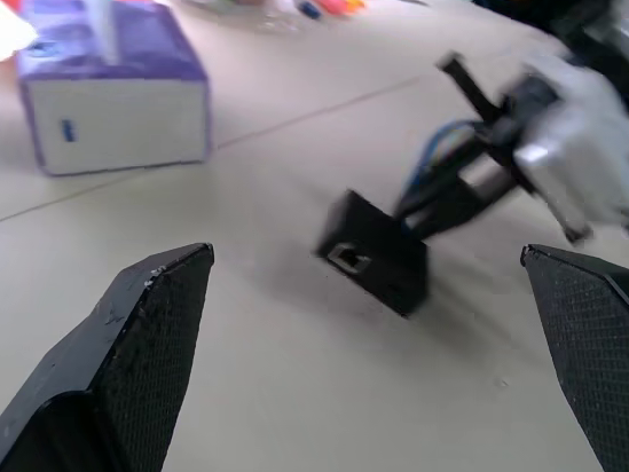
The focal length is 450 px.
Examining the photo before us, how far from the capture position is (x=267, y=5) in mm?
530

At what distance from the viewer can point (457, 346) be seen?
0.718ft

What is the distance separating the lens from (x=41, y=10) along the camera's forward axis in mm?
294

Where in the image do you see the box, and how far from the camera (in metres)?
[375, 253], 0.218 metres

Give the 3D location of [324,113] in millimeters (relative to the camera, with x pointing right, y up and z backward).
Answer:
(9, 102, -374)

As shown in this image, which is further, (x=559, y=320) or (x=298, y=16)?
(x=298, y=16)

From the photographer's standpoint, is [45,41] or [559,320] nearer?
[559,320]

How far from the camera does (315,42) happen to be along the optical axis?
1.625ft

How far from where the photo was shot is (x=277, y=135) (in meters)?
0.338

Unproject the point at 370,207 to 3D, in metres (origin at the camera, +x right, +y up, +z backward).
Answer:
(0.030, 0.015, -0.242)

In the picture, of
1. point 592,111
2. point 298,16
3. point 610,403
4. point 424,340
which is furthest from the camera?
point 298,16

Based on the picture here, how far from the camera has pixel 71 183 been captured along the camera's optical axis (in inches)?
10.66

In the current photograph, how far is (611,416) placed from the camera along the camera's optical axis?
6.9 cm

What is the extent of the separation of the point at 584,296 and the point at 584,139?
101 mm

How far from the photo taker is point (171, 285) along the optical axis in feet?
0.256

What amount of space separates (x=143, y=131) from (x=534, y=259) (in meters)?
0.244

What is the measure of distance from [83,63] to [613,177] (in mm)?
264

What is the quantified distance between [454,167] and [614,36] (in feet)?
0.304
